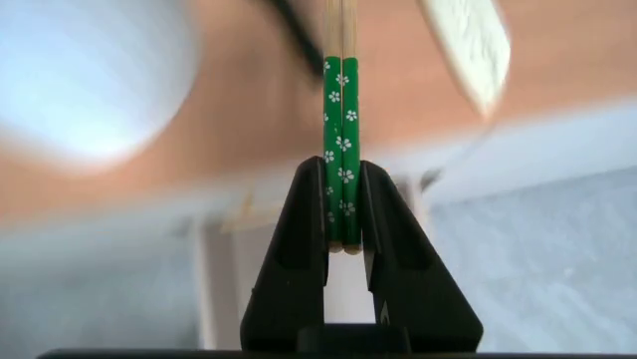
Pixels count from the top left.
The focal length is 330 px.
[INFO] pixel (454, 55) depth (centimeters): 24.4
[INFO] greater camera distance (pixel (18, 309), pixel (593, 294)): pixel (18, 309)
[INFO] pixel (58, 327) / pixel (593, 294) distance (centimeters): 155.4
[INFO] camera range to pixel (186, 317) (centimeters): 96.8
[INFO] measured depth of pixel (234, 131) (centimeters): 25.0
